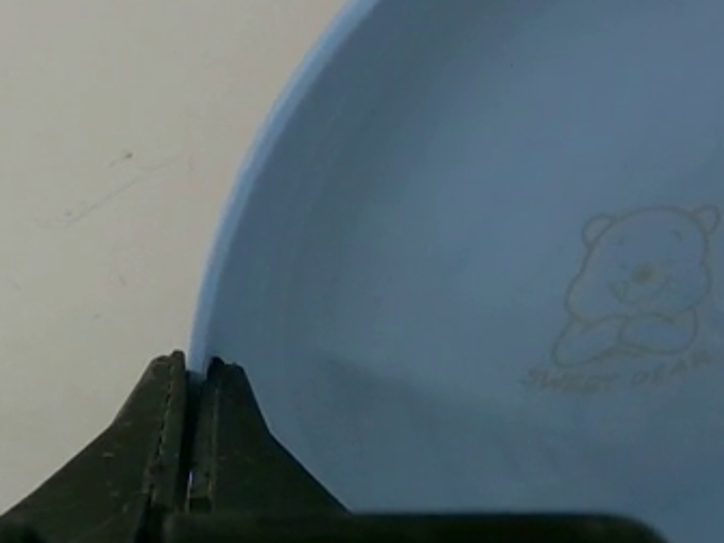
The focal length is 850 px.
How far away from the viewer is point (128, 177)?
1.102 feet

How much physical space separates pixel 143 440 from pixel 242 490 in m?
0.020

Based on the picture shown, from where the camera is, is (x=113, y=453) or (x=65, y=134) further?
(x=65, y=134)

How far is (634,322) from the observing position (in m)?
0.181

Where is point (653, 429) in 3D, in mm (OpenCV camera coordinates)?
(64, 35, 197)

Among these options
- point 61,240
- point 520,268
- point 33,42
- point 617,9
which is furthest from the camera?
point 61,240

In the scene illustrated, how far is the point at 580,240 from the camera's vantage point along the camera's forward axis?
0.169 metres

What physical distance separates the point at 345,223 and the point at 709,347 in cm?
8.7

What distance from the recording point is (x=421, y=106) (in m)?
0.150

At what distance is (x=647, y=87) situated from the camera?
0.514ft

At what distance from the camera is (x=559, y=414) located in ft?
0.620

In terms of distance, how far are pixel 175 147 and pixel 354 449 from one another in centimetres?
19.7

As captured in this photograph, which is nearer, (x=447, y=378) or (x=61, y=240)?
(x=447, y=378)

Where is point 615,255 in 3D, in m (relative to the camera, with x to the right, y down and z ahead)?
(0.049, -0.003, 0.173)

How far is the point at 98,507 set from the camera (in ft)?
0.263

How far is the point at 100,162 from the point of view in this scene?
1.078 feet

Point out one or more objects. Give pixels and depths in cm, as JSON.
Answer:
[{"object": "blue plate", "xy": [582, 296], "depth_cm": 17.6}]
